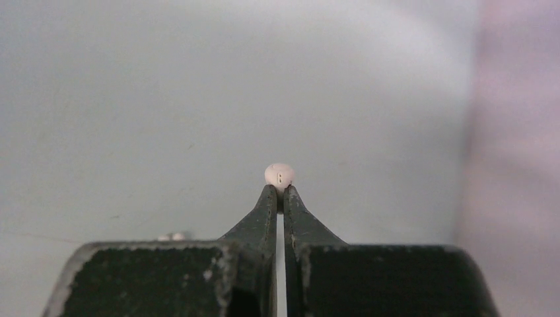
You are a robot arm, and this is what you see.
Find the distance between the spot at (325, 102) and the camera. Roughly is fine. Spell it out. forty-one centimetres
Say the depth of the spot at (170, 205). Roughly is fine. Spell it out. thirty-two centimetres
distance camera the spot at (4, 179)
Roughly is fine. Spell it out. twenty-seven centimetres
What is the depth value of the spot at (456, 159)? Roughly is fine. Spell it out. fifty centimetres
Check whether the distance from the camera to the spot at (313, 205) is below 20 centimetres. no
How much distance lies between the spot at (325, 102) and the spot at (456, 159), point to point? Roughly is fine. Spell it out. twenty-eight centimetres
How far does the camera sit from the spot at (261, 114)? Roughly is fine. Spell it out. thirty-seven centimetres
